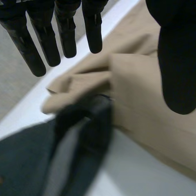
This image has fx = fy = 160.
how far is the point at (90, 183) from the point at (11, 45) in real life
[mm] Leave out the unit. 587
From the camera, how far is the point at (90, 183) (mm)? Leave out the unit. 198
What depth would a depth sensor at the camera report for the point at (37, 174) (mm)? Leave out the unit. 234
